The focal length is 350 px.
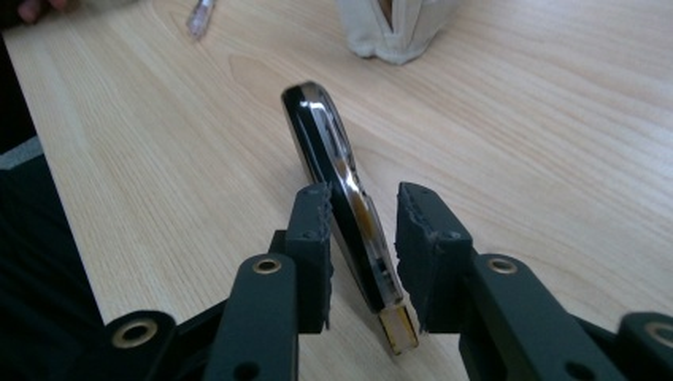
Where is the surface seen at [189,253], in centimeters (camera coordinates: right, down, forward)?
(-6.3, 2.7, 14.8)

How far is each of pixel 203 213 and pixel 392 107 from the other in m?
0.108

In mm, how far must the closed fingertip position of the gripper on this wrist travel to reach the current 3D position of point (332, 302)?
38

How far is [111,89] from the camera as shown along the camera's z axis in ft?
0.772

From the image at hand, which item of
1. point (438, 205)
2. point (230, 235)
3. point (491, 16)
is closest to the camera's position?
point (438, 205)

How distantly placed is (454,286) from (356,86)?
14.6 centimetres

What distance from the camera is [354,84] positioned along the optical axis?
19.8cm

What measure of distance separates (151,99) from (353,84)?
131 mm

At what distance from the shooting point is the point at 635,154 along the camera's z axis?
14.2 centimetres

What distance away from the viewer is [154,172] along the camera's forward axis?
0.591 feet

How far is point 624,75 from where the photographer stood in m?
0.170

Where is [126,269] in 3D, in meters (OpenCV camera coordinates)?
(-0.090, 0.034, 0.148)

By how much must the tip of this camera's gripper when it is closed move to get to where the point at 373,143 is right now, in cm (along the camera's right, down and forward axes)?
(1.0, -2.9, 5.6)

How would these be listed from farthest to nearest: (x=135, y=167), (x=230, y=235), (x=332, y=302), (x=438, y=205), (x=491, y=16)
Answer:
1. (x=491, y=16)
2. (x=135, y=167)
3. (x=230, y=235)
4. (x=332, y=302)
5. (x=438, y=205)

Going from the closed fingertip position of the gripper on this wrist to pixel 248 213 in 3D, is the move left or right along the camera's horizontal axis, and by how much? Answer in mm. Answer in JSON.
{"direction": "left", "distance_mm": 48}

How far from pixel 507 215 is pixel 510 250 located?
1.5 centimetres

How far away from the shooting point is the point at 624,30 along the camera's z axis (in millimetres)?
190

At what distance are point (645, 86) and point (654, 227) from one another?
0.268 ft

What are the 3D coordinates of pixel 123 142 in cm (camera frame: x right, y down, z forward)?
(-12.4, -2.8, 20.0)

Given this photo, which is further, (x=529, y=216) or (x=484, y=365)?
(x=529, y=216)

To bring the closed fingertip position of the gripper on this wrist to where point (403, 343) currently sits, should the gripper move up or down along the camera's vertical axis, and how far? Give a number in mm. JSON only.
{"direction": "down", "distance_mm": 40}

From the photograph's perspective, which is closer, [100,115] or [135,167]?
[135,167]

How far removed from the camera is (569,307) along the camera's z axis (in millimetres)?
113

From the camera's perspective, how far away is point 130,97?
0.743ft

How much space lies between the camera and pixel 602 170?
140 millimetres

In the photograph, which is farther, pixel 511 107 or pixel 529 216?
pixel 511 107

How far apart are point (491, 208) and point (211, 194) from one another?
125 millimetres
